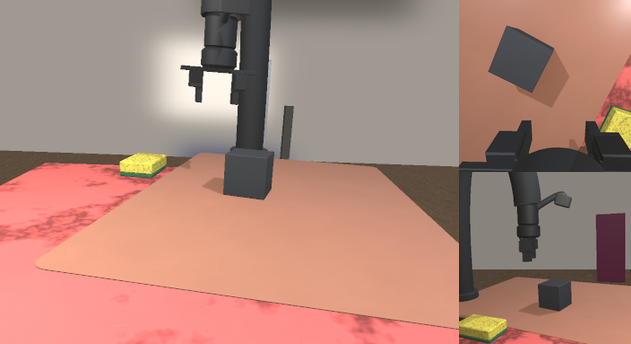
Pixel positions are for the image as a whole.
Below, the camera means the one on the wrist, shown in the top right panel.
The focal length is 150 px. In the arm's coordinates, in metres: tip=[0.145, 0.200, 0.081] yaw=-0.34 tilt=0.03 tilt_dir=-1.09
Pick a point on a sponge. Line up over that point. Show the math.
Sponge: pixel (623, 123)
Where the gripper would land: (557, 86)
Gap right in the picture ~ 0.112 m
Gap up in the picture ~ -0.060 m
Picture right, in the arm's axes = (cos(yaw), sin(yaw)) = (cos(-0.34), sin(-0.34)) = (0.943, -0.333)
Picture up, in the arm's axes = (-sin(yaw), cos(yaw)) = (0.333, 0.943)
Move = gap right * picture right + gap up * picture up = 0.112 * (0.943, -0.333) + (-0.060) * (0.333, 0.943) = (0.086, -0.094) m
Target = tip + move = (0.145, 0.200) + (0.086, -0.094) = (0.231, 0.106) m
Distance to move = sqrt(0.086**2 + (-0.094)**2) = 0.127 m
Lined up before moving (within 0.02 m)? 0.127 >= 0.02, so no
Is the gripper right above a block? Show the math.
Block: pixel (520, 58)
Where the gripper would land: (557, 86)
Gap right in the picture ~ -0.045 m
Gap up in the picture ~ 0.056 m
Picture right, in the arm's axes = (cos(yaw), sin(yaw)) = (cos(-0.34), sin(-0.34)) = (0.943, -0.333)
Picture up, in the arm's axes = (-sin(yaw), cos(yaw)) = (0.333, 0.943)
Move = gap right * picture right + gap up * picture up = -0.045 * (0.943, -0.333) + 0.056 * (0.333, 0.943) = (-0.024, 0.068) m
Target = tip + move = (0.145, 0.200) + (-0.024, 0.068) = (0.121, 0.268) m
Distance to move = sqrt((-0.024)**2 + 0.068**2) = 0.072 m
Lined up (within 0.02 m)? 0.072 >= 0.02, so no
